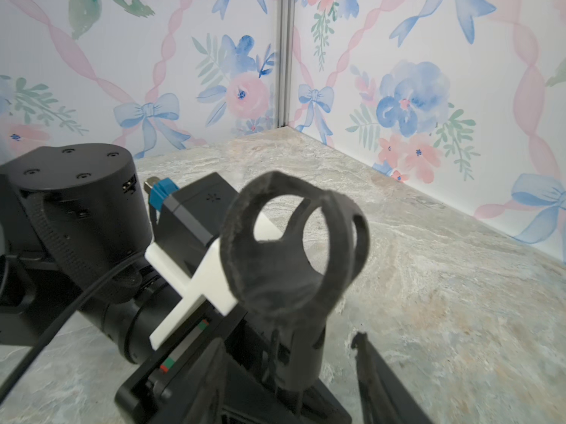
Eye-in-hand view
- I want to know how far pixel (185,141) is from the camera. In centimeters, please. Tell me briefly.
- Approximately 69.0 cm.
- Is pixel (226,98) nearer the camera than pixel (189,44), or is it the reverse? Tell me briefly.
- pixel (189,44)
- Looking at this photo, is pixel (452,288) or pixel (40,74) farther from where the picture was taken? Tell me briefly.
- Pixel (40,74).
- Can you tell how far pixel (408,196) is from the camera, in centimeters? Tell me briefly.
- About 50.5 cm.
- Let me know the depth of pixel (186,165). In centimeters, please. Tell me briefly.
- Somewhere near 55.8 cm.
